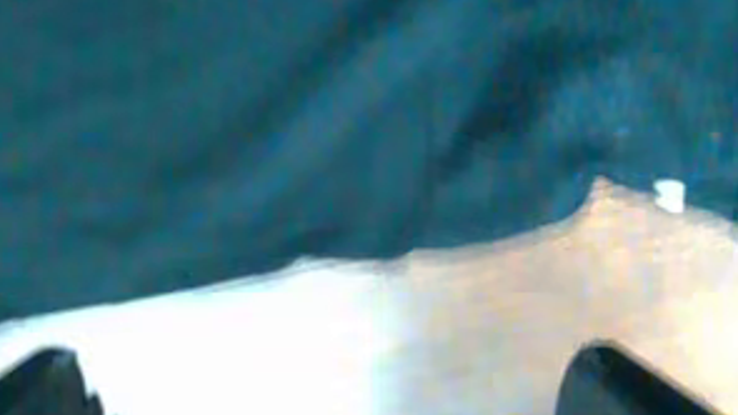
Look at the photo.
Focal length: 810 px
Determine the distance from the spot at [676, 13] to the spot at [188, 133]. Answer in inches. roughly 5.9 in
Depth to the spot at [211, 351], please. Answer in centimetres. roughly 30.3 cm
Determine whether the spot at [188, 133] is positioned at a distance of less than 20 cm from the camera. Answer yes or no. no
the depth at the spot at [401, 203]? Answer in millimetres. roughly 254 mm
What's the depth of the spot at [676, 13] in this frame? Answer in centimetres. roughly 20.9 cm
